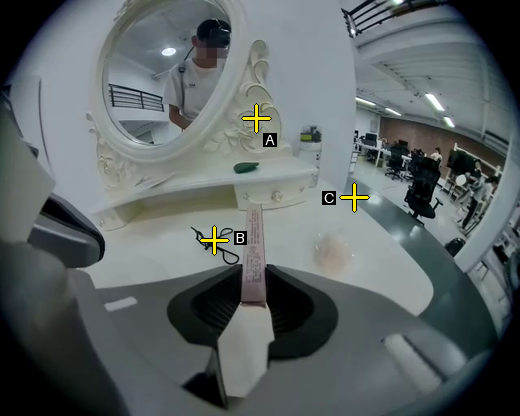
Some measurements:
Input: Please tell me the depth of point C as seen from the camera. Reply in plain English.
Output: Looks like 1844 millimeters.
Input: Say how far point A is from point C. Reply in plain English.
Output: Around 2354 millimeters.
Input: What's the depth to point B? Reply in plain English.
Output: 213 millimeters or so.
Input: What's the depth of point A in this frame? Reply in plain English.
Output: It's 263 millimeters away.
